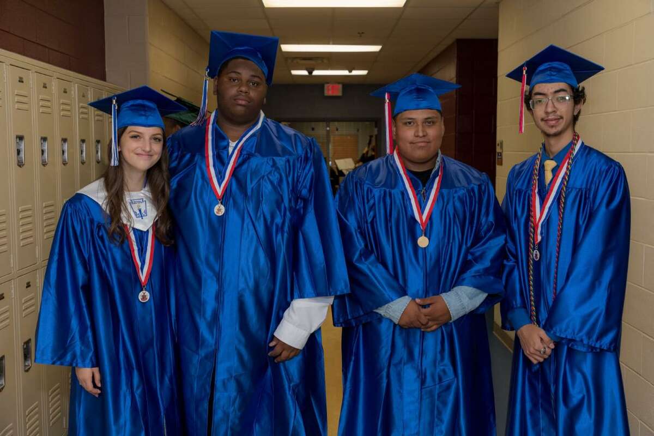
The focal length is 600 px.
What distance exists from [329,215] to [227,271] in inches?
16.0

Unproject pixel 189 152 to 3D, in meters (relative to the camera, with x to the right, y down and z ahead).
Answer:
(-0.47, -0.22, 2.06)

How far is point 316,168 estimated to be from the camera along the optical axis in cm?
208

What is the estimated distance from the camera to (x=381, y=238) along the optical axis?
219 cm

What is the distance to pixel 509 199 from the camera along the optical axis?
2.32 metres

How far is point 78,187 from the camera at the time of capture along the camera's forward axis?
316 centimetres

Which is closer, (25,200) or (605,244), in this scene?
(605,244)

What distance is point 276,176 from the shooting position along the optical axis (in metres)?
1.98

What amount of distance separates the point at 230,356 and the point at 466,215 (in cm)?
96

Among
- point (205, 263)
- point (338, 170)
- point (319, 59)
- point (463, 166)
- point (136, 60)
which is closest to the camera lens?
point (205, 263)

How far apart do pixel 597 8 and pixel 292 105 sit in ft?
29.4

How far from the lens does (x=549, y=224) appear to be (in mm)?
2113

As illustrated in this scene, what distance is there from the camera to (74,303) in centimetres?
190

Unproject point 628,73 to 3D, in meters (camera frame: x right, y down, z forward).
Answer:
(1.43, -0.68, 2.87)

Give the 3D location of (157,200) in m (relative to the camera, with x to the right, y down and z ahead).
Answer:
(-0.56, -0.06, 2.00)

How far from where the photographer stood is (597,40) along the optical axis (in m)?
3.22

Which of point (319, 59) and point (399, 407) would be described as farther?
point (319, 59)

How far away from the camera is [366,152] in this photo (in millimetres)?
11727

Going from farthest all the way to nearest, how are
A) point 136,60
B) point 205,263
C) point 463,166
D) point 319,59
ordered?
point 319,59 > point 136,60 > point 463,166 > point 205,263

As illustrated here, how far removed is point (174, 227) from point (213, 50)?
0.62m

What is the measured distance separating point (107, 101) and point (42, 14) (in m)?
1.87

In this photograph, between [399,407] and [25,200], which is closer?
[399,407]

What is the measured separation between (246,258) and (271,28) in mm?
4981
